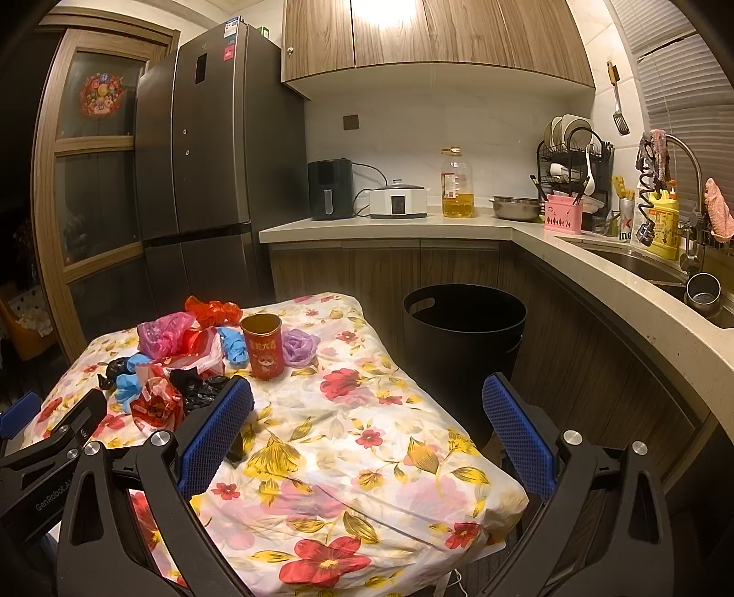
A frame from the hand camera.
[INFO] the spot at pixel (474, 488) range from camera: 233 millimeters
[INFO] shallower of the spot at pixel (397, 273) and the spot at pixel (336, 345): the spot at pixel (336, 345)
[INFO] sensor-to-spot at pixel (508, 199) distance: 1149 millimeters
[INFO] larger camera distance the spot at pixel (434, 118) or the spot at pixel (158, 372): the spot at pixel (434, 118)
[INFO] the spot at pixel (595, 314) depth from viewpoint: 398 millimeters
